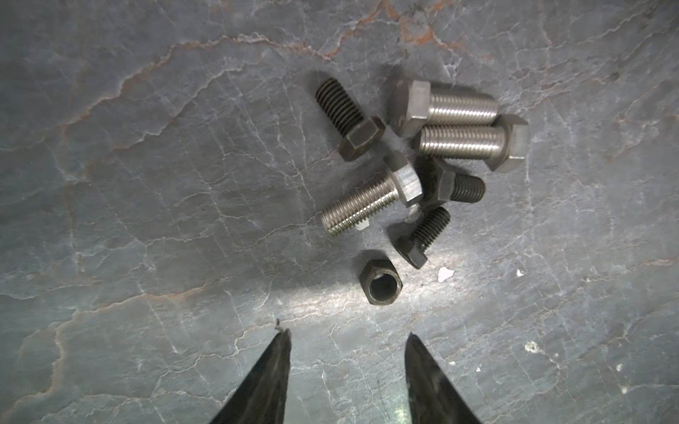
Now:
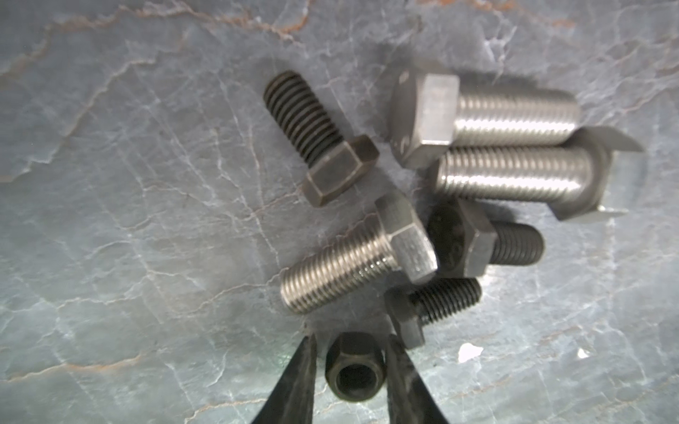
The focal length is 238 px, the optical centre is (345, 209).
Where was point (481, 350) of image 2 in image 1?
[452, 272]
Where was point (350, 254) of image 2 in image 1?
[369, 192]
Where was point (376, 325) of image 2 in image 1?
[382, 254]
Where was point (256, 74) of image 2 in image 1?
[306, 80]
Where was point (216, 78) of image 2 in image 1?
[280, 81]
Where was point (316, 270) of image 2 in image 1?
[347, 204]
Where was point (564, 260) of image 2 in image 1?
[501, 204]
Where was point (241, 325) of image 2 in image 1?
[285, 257]
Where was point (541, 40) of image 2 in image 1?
[476, 66]
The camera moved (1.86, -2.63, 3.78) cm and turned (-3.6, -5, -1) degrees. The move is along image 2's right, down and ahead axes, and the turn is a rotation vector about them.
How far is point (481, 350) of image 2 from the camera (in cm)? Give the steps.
Match in image 1: (452, 272)
Lens distortion: small, but non-square pixels can throw off triangulation
Depth: about 9.4 cm
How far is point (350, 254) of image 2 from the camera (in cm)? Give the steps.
Match in image 1: (369, 192)
Lens distortion: small
Corrected for the turn = (369, 192) rotated by (3.6, 5, 1) degrees = (391, 177)
Disparity in y = 177 - 254 = -77 px
Pixels from centre = 177 - 209 = -32 px
Depth = (focal length * move down - pixels from centre * move ahead) / disparity = (238 * (-2.63) - (-32) * 3.78) / (-77) = (-625.94 - (-120.96)) / (-77) = -504.98 / (-77) = 6.6 cm
